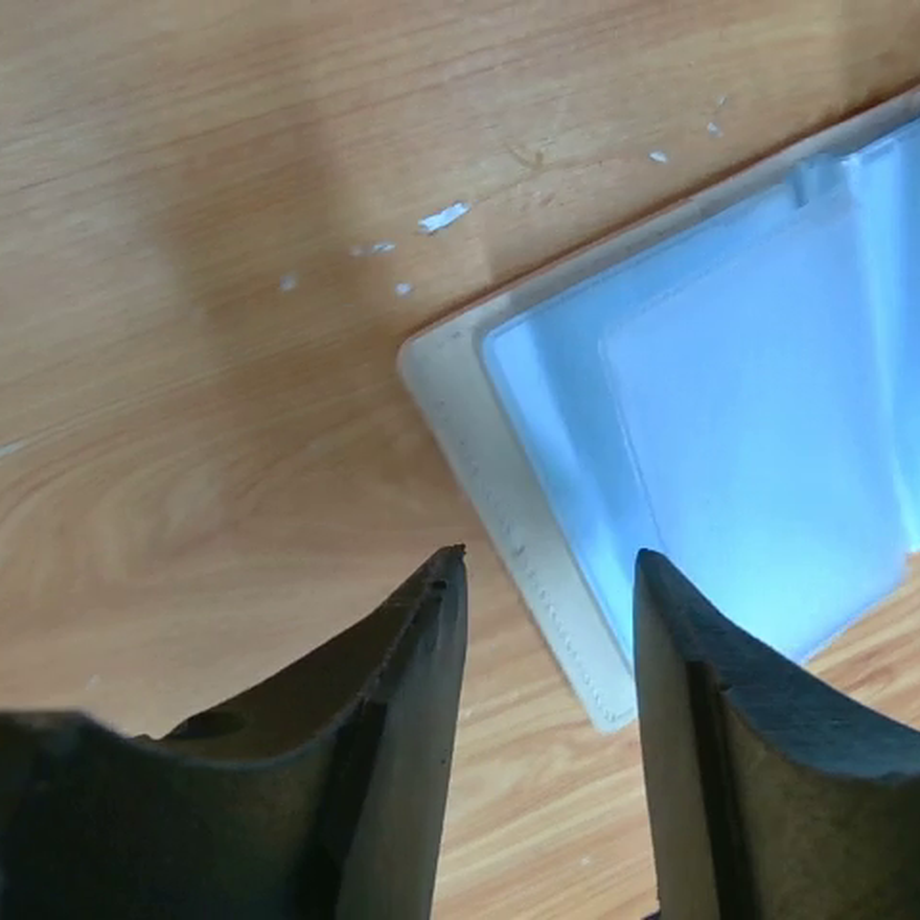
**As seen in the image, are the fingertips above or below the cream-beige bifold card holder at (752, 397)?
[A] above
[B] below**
B

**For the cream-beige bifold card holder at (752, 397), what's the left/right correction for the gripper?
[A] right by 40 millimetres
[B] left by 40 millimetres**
A

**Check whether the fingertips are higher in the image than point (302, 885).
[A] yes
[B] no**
A

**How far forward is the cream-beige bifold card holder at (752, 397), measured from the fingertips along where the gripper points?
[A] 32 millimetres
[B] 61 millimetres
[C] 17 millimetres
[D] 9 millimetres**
A

